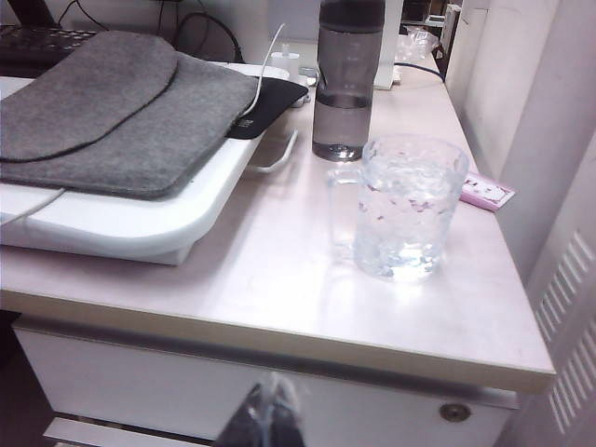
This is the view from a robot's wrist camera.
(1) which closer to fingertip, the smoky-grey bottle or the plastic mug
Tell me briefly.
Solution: Looks like the plastic mug.
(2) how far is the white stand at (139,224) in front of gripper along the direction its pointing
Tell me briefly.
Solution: Around 0.194 m to go.
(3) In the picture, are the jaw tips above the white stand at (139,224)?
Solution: No.
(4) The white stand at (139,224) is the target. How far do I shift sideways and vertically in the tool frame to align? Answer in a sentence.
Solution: It's 0.110 m to the left and 0.065 m down in the gripper's frame.
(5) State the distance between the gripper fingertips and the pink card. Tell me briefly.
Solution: 0.420 m.
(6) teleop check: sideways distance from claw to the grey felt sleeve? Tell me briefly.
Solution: From here, 0.179 m to the left.
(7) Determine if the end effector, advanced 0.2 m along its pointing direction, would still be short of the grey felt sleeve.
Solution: yes
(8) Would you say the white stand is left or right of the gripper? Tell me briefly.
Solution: I'm going with left.
